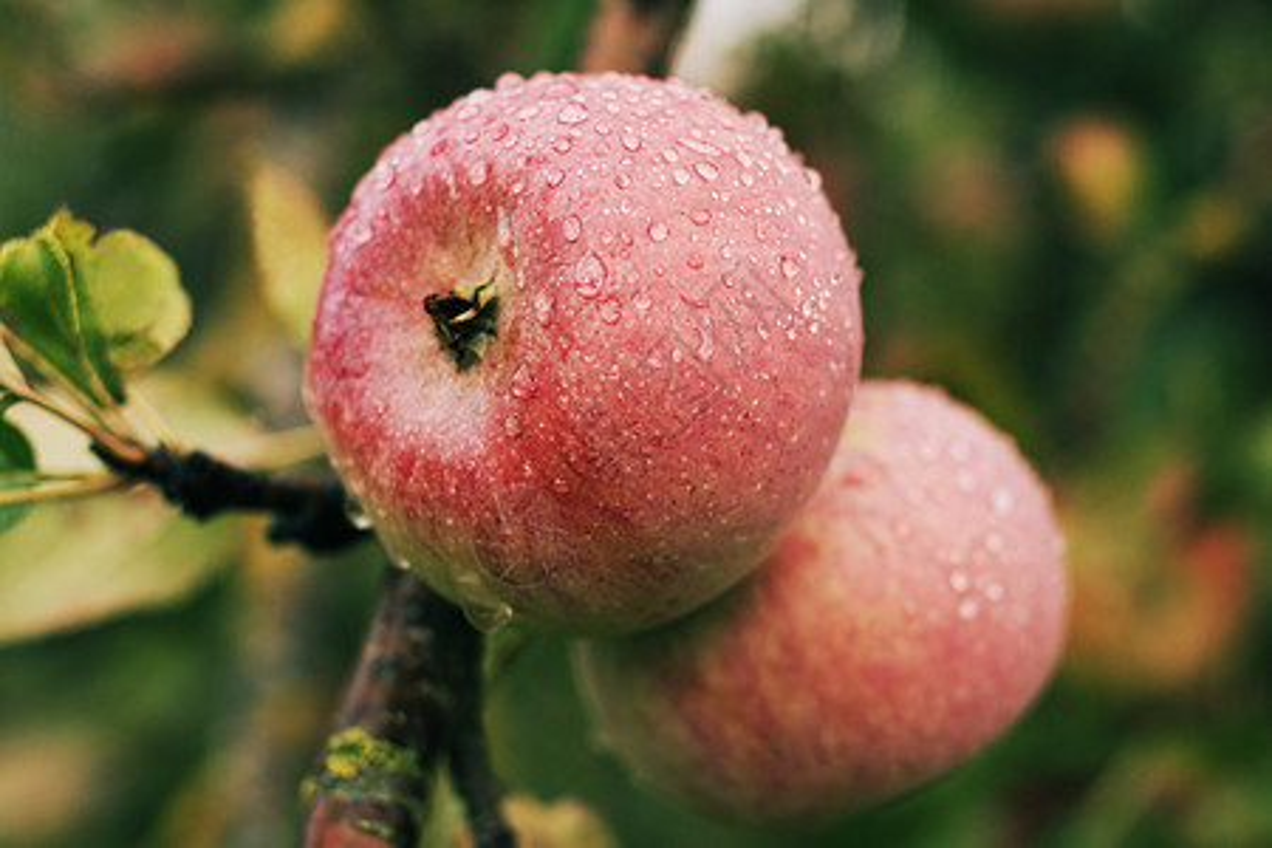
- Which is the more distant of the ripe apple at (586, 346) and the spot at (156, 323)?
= spot at (156, 323)
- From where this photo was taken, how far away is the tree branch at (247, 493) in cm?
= 25.4
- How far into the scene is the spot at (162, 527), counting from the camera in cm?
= 31.7
